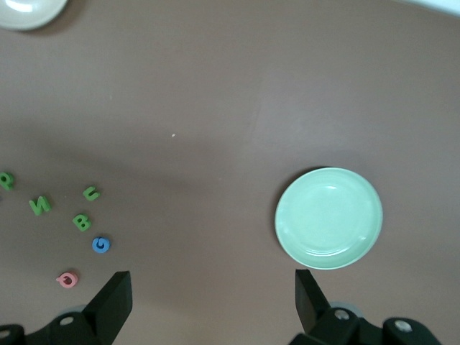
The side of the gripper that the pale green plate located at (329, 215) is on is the right.
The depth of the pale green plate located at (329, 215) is 53.4 cm.
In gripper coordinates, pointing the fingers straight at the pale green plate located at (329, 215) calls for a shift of 20.2 cm right and 6.3 cm down.
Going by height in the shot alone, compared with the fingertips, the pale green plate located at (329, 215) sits higher.
